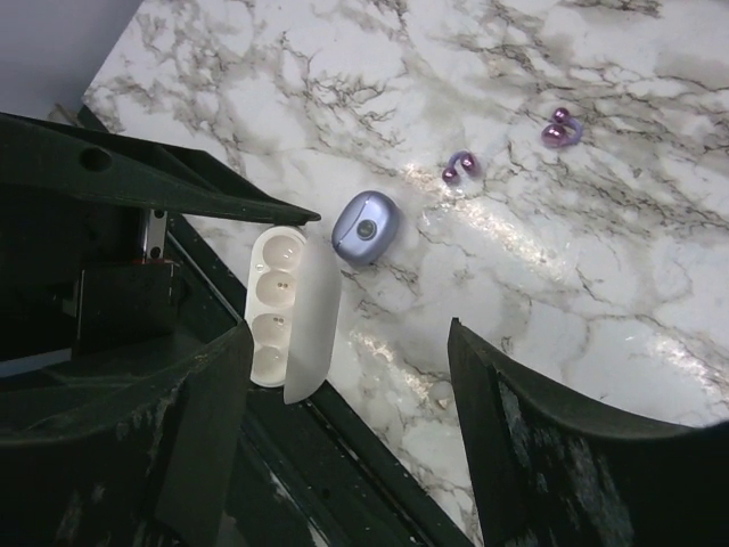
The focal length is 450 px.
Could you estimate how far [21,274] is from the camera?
6.38 inches

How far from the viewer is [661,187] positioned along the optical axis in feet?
0.994

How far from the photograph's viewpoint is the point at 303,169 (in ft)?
1.407

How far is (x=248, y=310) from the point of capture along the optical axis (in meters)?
0.171

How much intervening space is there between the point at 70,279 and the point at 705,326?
0.351 meters

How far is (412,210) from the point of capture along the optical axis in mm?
375

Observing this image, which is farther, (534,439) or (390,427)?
(390,427)

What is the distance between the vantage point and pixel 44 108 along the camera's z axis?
60.9 cm

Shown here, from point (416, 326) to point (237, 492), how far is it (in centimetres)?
22.3

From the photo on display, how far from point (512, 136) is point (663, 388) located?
208 millimetres

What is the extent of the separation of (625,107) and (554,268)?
0.417 ft

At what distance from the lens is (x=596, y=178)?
321 mm

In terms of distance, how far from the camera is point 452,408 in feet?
1.104

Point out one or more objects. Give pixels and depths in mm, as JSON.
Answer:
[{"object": "earbuds", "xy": [461, 170], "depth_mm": 363}, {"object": "earbud case", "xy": [365, 226], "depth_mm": 361}]

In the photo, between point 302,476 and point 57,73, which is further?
point 57,73

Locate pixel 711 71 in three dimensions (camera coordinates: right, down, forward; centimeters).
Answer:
(23.4, -13.9, 30.1)

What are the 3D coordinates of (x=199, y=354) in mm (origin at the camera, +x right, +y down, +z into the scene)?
(-44, 21, 116)

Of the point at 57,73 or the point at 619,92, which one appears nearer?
the point at 619,92
